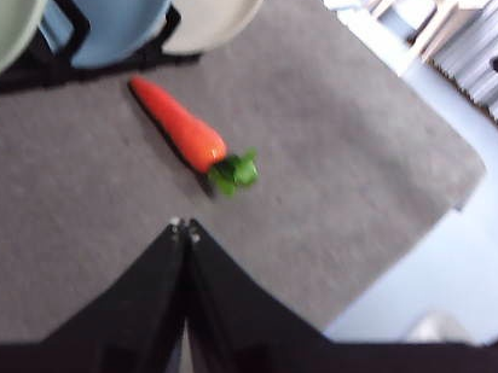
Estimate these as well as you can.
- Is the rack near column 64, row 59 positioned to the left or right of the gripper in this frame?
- Left
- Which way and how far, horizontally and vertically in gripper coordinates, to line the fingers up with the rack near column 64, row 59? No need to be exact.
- Left 12cm and down 5cm
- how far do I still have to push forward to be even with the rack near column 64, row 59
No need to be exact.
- Around 42cm
